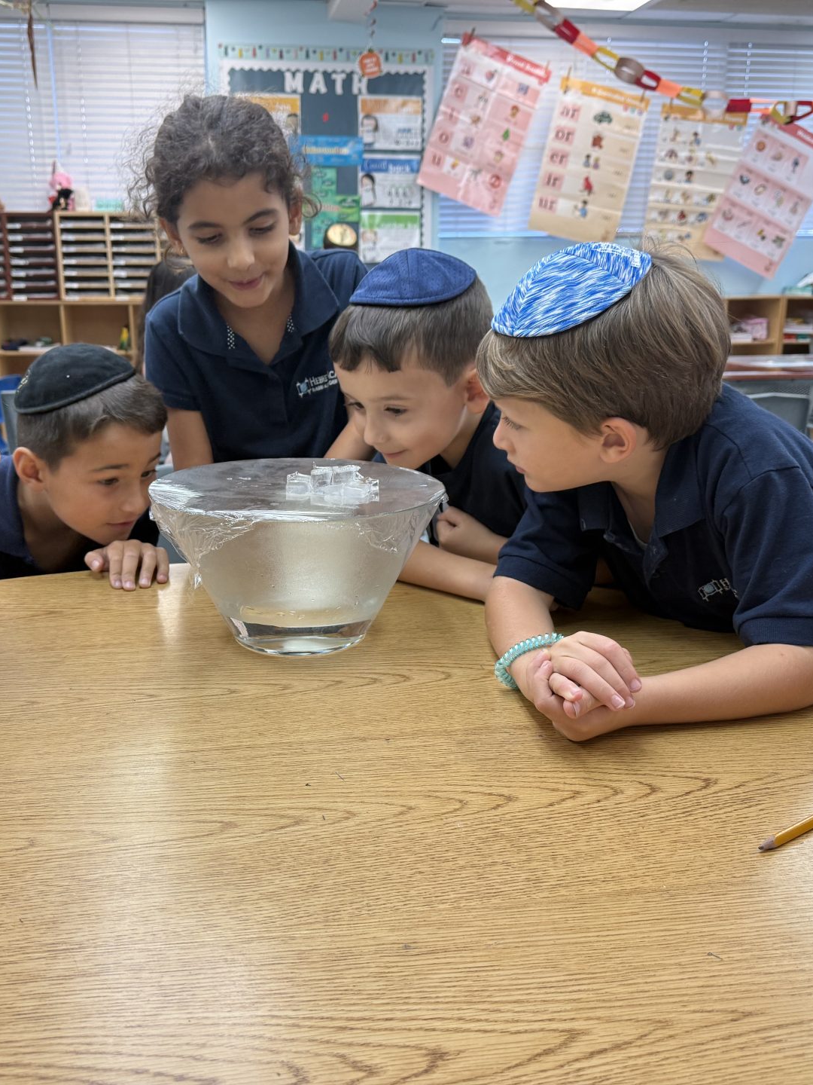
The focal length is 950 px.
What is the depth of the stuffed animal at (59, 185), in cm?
527.3
